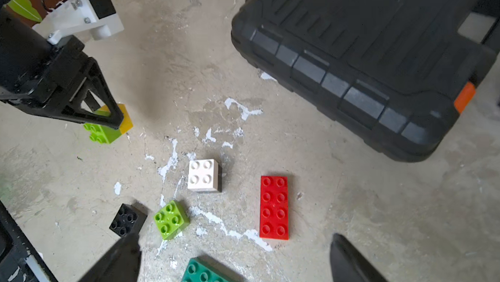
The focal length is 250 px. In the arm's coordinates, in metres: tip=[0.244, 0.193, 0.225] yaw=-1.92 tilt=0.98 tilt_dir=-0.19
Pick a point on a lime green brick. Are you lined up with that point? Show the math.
Lime green brick: pixel (171, 218)
Going straight down, the gripper lands at: (275, 252)
Offset right in the picture ≈ -0.122 m
Offset up in the picture ≈ 0.034 m
Picture right, in the arm's axes = (cos(yaw), sin(yaw)) = (cos(-1.92), sin(-1.92)) = (-0.342, -0.940)
Picture up, in the arm's axes = (-sin(yaw), cos(yaw)) = (0.940, -0.342)
Move = offset right · picture right + offset up · picture up = -0.122 · (-0.342, -0.940) + 0.034 · (0.940, -0.342) = (0.074, 0.103) m
Goal = tip + move = (0.244, 0.193) + (0.074, 0.103) = (0.318, 0.296) m
Distance to move = √(0.074² + 0.103²) = 0.127 m
Lined up (within 0.02 m)? 0.127 ≥ 0.02, so no
